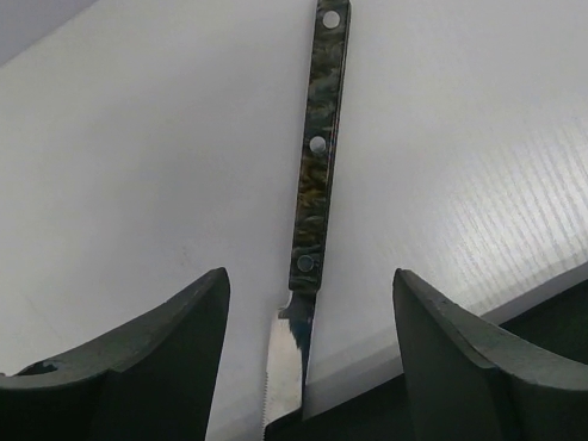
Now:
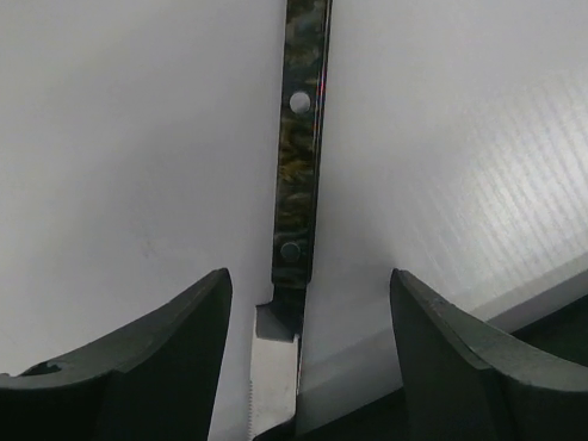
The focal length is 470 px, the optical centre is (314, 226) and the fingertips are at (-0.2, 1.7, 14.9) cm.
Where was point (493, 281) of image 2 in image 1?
[468, 292]
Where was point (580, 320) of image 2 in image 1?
[535, 322]
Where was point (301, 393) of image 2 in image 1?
[308, 385]
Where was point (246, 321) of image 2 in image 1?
[264, 321]
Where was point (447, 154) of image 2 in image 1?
[433, 188]
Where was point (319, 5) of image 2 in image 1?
[335, 71]
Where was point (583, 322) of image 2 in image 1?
[538, 324]
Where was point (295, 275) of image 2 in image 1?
[307, 283]
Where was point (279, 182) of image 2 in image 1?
[298, 206]
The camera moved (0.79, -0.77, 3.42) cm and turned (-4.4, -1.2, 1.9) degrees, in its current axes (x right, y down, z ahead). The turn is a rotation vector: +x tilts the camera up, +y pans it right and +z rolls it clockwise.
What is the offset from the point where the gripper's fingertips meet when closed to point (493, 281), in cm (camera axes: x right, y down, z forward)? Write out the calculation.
Same point in image 1: (468, 292)
Lens distortion: small
With the camera's turn undone = (468, 292) rotated by (4.4, 1.2, -1.9) degrees = (479, 251)
Shift in y = 251 - 281 = -30 px
Pixels from centre = 251 - 226 = 25 px
Depth = (focal length * move down - pixels from centre * move ahead) / shift = (470 * (-0.77) - 25 * 3.42) / (-30) = (-361.9 - 85.5) / (-30) = -447.4 / (-30) = 14.9 cm
Right of the camera = (x - centre x) * depth / focal length = (493 - 314) * 14.9 / 470 = 5.7 cm
Down from the camera = (y - centre y) * depth / focal length = (281 - 226) * 14.9 / 470 = 1.7 cm
From the fingertips = (right, down, depth) - fingertips = (5.7, 1.7, 14.9) - (-0.2, 1.7, 14.9) = (5.9, 0.0, 0.0) cm
Is that point where the fingertips would close? no
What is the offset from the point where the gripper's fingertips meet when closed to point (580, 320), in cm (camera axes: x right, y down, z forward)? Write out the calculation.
Same point in image 1: (535, 322)
Lens distortion: small
With the camera's turn undone = (535, 322) rotated by (4.4, 1.2, -1.9) degrees = (547, 278)
Shift in y = 278 - 320 = -42 px
Pixels from centre = 278 - 226 = 52 px
Depth = (focal length * move down - pixels from centre * move ahead) / shift = (470 * (-0.77) - 52 * 3.42) / (-42) = (-361.9 - 177.84) / (-42) = -539.74 / (-42) = 12.9 cm
Right of the camera = (x - centre x) * depth / focal length = (580 - 314) * 12.9 / 470 = 7.3 cm
Down from the camera = (y - centre y) * depth / focal length = (320 - 226) * 12.9 / 470 = 2.6 cm
From the fingertips = (right, down, depth) - fingertips = (7.3, 2.6, 12.9) - (-0.2, 1.7, 14.9) = (7.5, 0.9, -2.0) cm
Is that point where the fingertips would close? no
